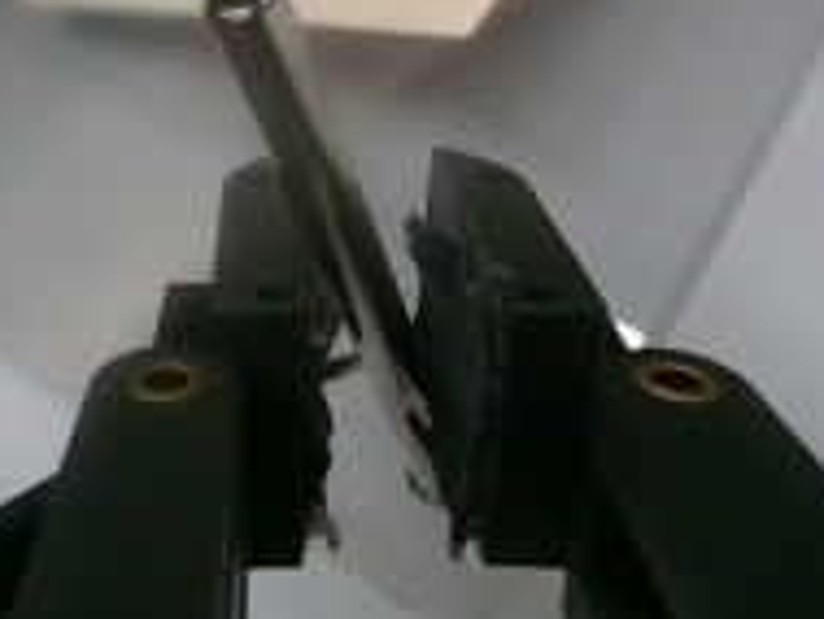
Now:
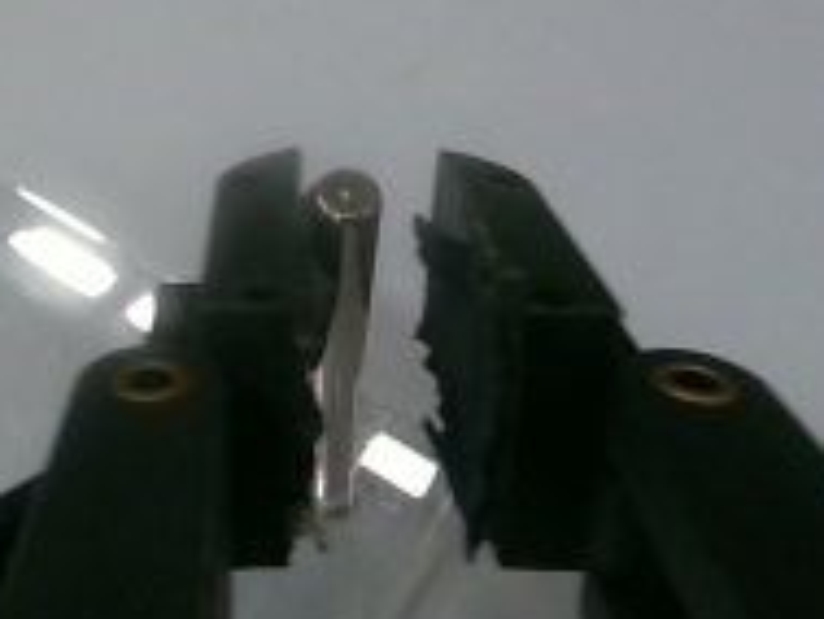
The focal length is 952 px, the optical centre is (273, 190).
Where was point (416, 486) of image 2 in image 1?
out of view
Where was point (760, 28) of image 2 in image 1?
out of view
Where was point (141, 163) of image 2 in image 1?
out of view
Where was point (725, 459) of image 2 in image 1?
on the gripper
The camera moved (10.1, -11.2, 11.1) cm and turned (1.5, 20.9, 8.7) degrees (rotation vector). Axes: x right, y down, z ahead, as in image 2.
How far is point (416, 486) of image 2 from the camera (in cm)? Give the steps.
Same point in image 1: out of view, so can't triangulate
Depth ≈ 13.7 cm
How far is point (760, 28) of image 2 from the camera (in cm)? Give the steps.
Same point in image 1: out of view, so can't triangulate
Depth ≈ 19.8 cm
